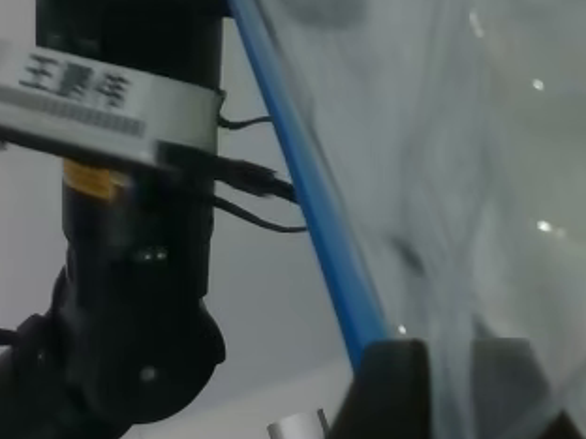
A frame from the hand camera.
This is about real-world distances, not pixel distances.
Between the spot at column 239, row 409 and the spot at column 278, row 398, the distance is 3 cm.
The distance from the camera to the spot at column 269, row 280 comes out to 75 cm.
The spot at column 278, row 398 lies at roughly 83 cm from the camera.
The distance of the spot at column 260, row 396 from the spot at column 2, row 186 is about 25 cm.
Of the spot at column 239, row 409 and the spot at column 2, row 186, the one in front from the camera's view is the spot at column 2, row 186.
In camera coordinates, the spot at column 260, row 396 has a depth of 82 cm.
